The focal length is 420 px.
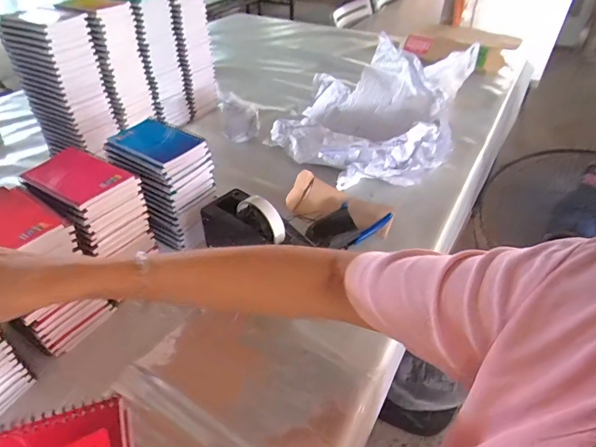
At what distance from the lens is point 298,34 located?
1435 millimetres

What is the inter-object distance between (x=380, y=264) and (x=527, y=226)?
820 millimetres

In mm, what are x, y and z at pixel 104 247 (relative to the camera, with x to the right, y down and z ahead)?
(-249, 31, 539)

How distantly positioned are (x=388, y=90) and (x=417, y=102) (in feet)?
0.23

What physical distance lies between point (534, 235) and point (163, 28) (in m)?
0.96

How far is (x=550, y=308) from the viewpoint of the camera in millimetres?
240

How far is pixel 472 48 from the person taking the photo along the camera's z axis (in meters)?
0.93

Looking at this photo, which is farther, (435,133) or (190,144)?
(435,133)

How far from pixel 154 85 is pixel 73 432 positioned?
74.5 cm

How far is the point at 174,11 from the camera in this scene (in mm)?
844

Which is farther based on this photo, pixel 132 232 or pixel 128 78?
pixel 128 78

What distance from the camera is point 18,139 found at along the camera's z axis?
95.9cm

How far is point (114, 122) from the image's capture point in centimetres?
81.7

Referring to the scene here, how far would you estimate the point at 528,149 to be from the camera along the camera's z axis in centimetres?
218.9

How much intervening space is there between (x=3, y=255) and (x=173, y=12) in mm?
693

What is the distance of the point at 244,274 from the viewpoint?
14.37 inches

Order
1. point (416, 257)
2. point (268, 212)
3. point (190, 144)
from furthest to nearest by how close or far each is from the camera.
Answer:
1. point (190, 144)
2. point (268, 212)
3. point (416, 257)

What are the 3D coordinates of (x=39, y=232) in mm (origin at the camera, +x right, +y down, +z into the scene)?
(-281, 10, 455)

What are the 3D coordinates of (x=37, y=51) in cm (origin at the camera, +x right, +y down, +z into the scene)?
(-42.8, -28.3, 68.6)

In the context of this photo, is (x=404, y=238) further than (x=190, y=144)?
Yes

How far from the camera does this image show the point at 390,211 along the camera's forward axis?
71.8 centimetres

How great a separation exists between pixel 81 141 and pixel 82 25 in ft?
0.66

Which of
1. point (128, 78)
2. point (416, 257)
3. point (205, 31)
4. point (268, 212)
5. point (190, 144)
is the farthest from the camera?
point (205, 31)
